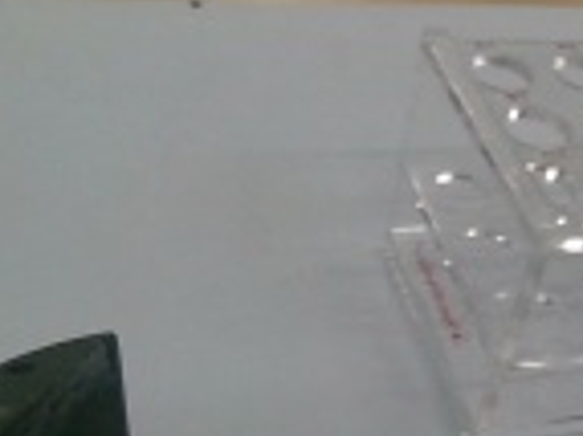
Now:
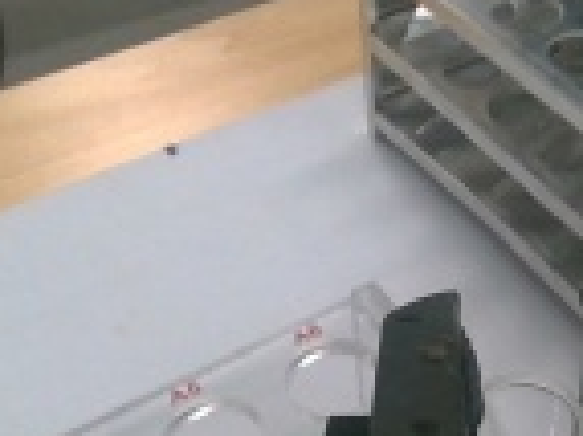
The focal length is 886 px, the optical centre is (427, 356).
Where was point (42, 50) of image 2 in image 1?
hidden
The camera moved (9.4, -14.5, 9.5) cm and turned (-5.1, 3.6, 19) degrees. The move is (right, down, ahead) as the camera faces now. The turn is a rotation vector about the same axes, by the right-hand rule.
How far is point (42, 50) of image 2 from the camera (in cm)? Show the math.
Same point in image 1: hidden, so can't triangulate
Depth ≈ 155.1 cm
